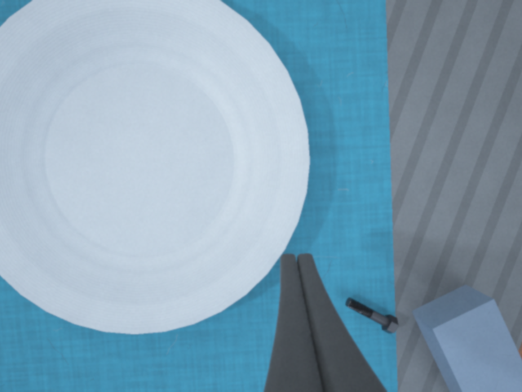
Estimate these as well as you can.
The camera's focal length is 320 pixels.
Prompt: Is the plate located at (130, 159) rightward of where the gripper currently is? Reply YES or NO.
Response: NO

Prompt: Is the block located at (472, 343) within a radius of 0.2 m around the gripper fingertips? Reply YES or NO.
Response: YES

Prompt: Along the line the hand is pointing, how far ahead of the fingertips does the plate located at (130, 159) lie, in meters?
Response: 0.058 m

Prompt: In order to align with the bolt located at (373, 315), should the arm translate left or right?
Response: right

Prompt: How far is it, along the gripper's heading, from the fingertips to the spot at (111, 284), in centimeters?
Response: 2.2 cm

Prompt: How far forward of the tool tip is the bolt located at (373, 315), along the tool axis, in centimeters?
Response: 1.7 cm

